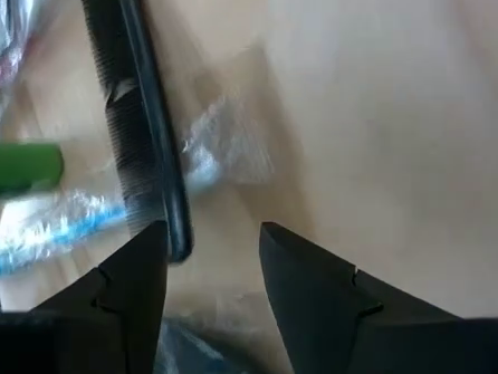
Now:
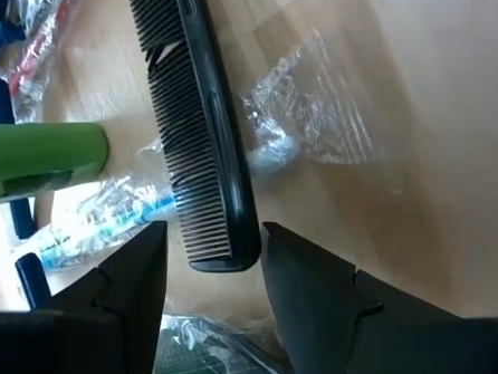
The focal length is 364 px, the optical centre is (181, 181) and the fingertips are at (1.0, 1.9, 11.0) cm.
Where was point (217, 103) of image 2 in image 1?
[162, 134]
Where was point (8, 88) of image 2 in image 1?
out of view
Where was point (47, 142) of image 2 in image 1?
[14, 159]
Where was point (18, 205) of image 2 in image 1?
out of view
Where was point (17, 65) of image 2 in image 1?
out of view
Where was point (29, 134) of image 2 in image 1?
out of view
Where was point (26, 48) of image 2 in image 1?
out of view
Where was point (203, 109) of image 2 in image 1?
[152, 139]
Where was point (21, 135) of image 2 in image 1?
out of view
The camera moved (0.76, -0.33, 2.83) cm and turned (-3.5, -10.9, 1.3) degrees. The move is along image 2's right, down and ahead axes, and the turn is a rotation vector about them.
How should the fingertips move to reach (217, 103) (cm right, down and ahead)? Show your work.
In image 1: (162, 134)
Lens distortion: small
Corrected for the turn = (162, 134) rotated by (3.5, 10.9, -1.3) degrees = (230, 110)
Shift in x = 230 - 217 = 13 px
Pixels from centre = 230 - 181 = 49 px
Depth = (focal length * move right - pixels from centre * move ahead) / shift = (364 * 0.76 - 49 * 2.83) / 13 = (276.64 - 138.67) / 13 = 137.97 / 13 = 10.6 cm
Right of the camera = (x - centre x) * depth / focal length = (217 - 181) * 10.6 / 364 = 1.0 cm
Down from the camera = (y - centre y) * depth / focal length = (103 - 181) * 10.6 / 364 = -2.3 cm
Offset = (right, down, depth) - fingertips = (1.0, -2.3, 10.6) - (1.0, 1.9, 11.0) = (0.0, -4.2, -0.4) cm
Between the fingers? no
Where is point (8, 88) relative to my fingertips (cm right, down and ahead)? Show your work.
In image 1: out of view, so can't triangulate
Depth by eye ~ 17.5 cm
Right of the camera = (x - centre x) * depth / focal length = (8 - 181) * 17.5 / 364 = -8.3 cm
Down from the camera = (y - centre y) * depth / focal length = (88 - 181) * 17.5 / 364 = -4.5 cm
Offset = (right, down, depth) - fingertips = (-8.3, -4.5, 17.5) - (1.0, 1.9, 11.0) = (-9.3, -6.4, 6.5) cm
Between the fingers? no
